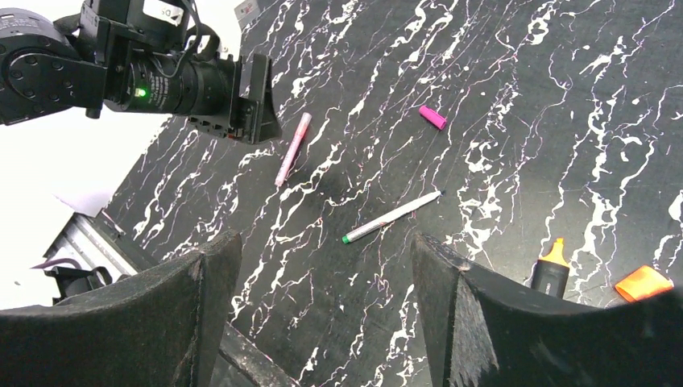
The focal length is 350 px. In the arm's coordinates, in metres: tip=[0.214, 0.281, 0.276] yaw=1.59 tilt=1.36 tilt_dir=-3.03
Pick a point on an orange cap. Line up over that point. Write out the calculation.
Orange cap: pixel (646, 282)
Where the gripper would land: (431, 316)
Error right in the image ≈ 0.187 m
Error up in the image ≈ 0.012 m
Image right, in the arm's axes = (cos(yaw), sin(yaw)) = (cos(1.59), sin(1.59)) = (-0.019, 1.000)
Image up, in the arm's axes = (-sin(yaw), cos(yaw)) = (-1.000, -0.019)
Move = error right × image right + error up × image up = 0.187 × (-0.019, 1.000) + 0.012 × (-1.000, -0.019) = (-0.016, 0.187) m
New position = tip + move = (0.214, 0.281) + (-0.016, 0.187) = (0.198, 0.468) m
Distance to move = √((-0.016)² + 0.187²) = 0.188 m
Lined up already (within 0.02 m)? 0.188 ≥ 0.02, so no
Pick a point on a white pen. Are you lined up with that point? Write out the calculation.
White pen: pixel (406, 209)
Where the gripper would land: (431, 316)
Error right in the image ≈ -0.013 m
Error up in the image ≈ 0.121 m
Image right, in the arm's axes = (cos(yaw), sin(yaw)) = (cos(1.59), sin(1.59)) = (-0.019, 1.000)
Image up, in the arm's axes = (-sin(yaw), cos(yaw)) = (-1.000, -0.019)
Move = error right × image right + error up × image up = -0.013 × (-0.019, 1.000) + 0.121 × (-1.000, -0.019) = (-0.121, -0.015) m
New position = tip + move = (0.214, 0.281) + (-0.121, -0.015) = (0.093, 0.266) m
Distance to move = √((-0.121)² + (-0.015)²) = 0.122 m
Lined up (within 0.02 m)? 0.122 ≥ 0.02, so no
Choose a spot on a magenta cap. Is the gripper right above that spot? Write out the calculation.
Magenta cap: pixel (430, 114)
Where the gripper would land: (431, 316)
Error right in the image ≈ 0.033 m
Error up in the image ≈ 0.242 m
Image right, in the arm's axes = (cos(yaw), sin(yaw)) = (cos(1.59), sin(1.59)) = (-0.019, 1.000)
Image up, in the arm's axes = (-sin(yaw), cos(yaw)) = (-1.000, -0.019)
Move = error right × image right + error up × image up = 0.033 × (-0.019, 1.000) + 0.242 × (-1.000, -0.019) = (-0.243, 0.028) m
New position = tip + move = (0.214, 0.281) + (-0.243, 0.028) = (-0.029, 0.309) m
Distance to move = √((-0.243)² + 0.028²) = 0.245 m
Lined up (within 0.02 m)? 0.245 ≥ 0.02, so no
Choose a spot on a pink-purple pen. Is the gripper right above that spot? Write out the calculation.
Pink-purple pen: pixel (300, 133)
Where the gripper would land: (431, 316)
Error right in the image ≈ -0.155 m
Error up in the image ≈ 0.266 m
Image right, in the arm's axes = (cos(yaw), sin(yaw)) = (cos(1.59), sin(1.59)) = (-0.019, 1.000)
Image up, in the arm's axes = (-sin(yaw), cos(yaw)) = (-1.000, -0.019)
Move = error right × image right + error up × image up = -0.155 × (-0.019, 1.000) + 0.266 × (-1.000, -0.019) = (-0.263, -0.160) m
New position = tip + move = (0.214, 0.281) + (-0.263, -0.160) = (-0.049, 0.121) m
Distance to move = √((-0.263)² + (-0.160)²) = 0.308 m
Lined up (within 0.02 m)? 0.308 ≥ 0.02, so no
